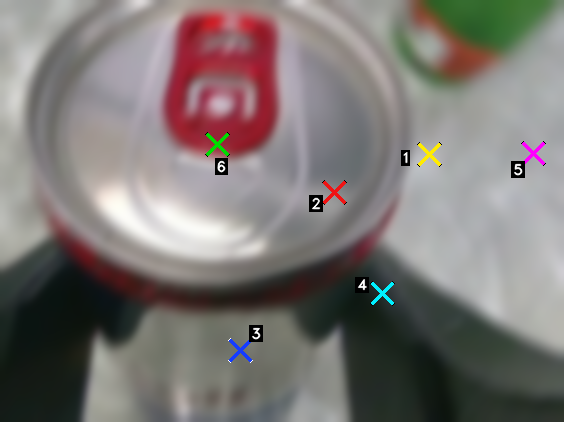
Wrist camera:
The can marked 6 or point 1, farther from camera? point 1
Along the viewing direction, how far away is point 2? approximately 0.086m
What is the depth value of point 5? approximately 0.370m
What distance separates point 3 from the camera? approximately 0.098m
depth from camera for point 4 approximately 0.104m
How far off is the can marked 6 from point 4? approximately 0.038m
